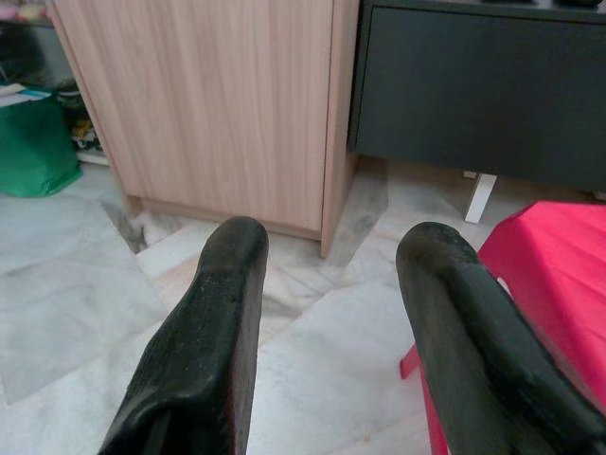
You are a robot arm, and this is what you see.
**Pick the nearer of the spot at pixel (328,182) and the spot at pixel (260,83).**
spot at pixel (260,83)

**At what distance from the camera does the spot at pixel (184,51) appear (millimeters)? Roughly is fine. Just the number.**
727

**What is the depth value of the spot at pixel (127,34) (millimeters)? Roughly is fine. Just the number.**
735

**Give the depth of the spot at pixel (304,141) relative to the camera. Use millimeters. Roughly is fine. Just the number.**
786

**Which sits closer to the camera, the spot at pixel (218,203) or the spot at pixel (90,414), in this frame?**
spot at pixel (90,414)

**Estimate the distance that separates the spot at pixel (328,182) and the spot at pixel (90,414). Use millimeters. Roughly is fine. Just the number.**
638

